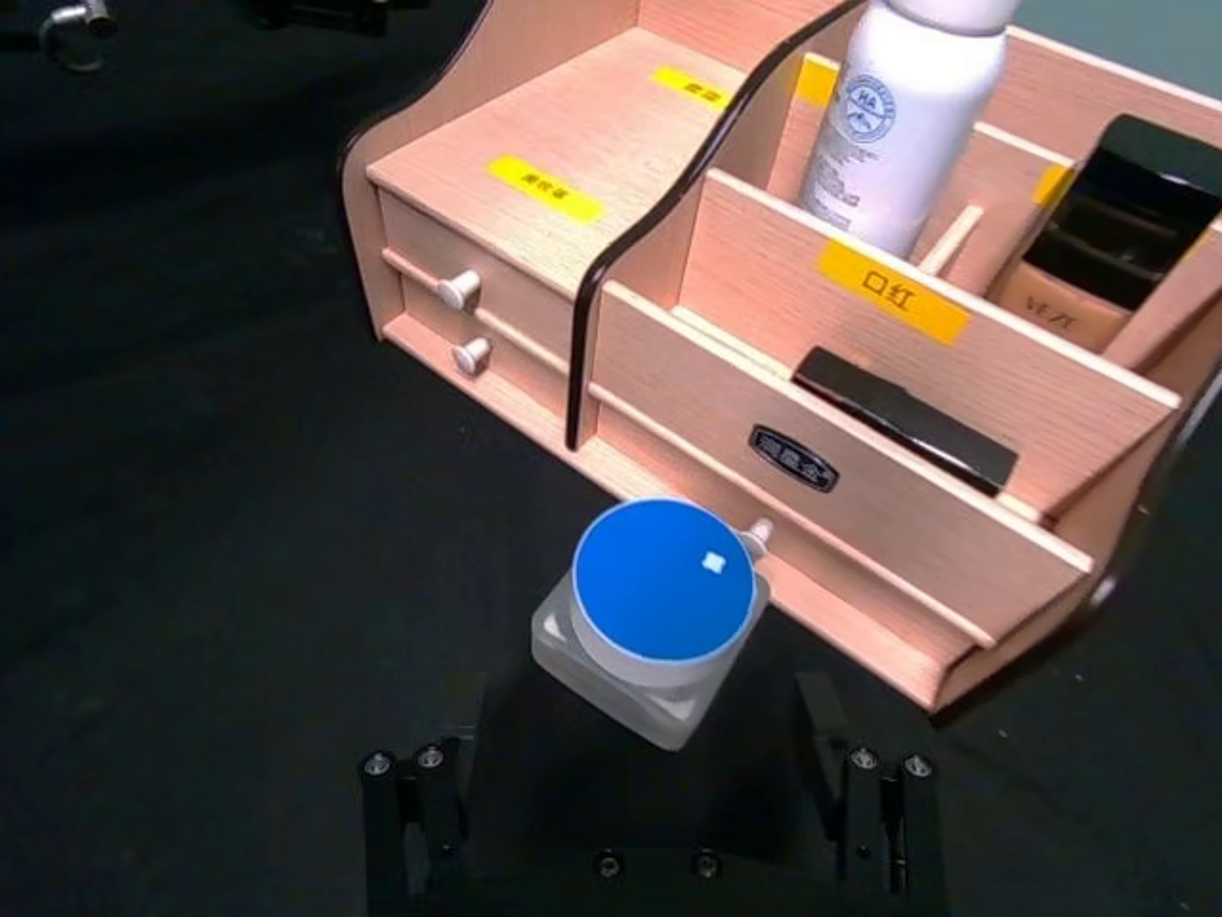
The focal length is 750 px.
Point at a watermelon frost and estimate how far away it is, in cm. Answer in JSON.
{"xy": [659, 608], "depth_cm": 21.3}
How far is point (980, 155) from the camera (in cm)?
25.4
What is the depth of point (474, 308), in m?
0.292
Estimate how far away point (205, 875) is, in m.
0.212
